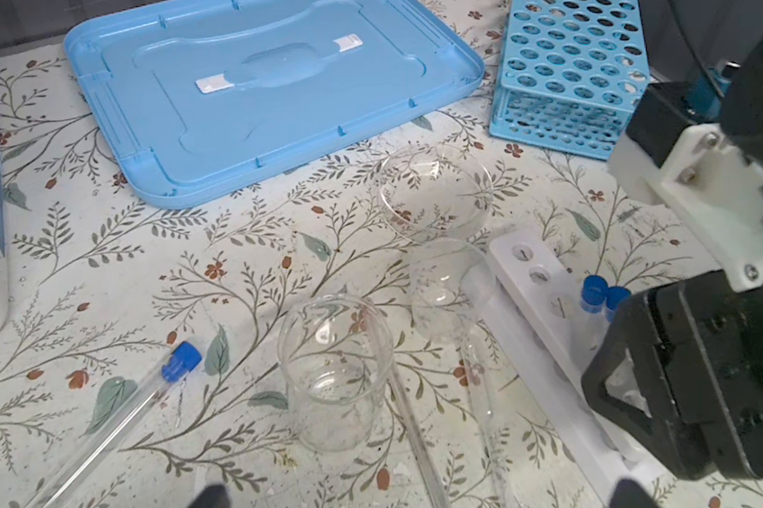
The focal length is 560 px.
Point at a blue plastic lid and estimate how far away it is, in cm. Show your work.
Location: (237, 81)
Edge pixels: (100, 128), (422, 5)
Span in the image = sqrt((422 - 100)^2 + (128 - 5)^2) = 345 px
True span: about 33.9 cm
Distance = focal length * true span / span in the image = 560 * 33.9 / 345 = 55.0 cm
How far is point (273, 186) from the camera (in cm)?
43.9
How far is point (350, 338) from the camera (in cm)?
36.0
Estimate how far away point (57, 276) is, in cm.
36.6
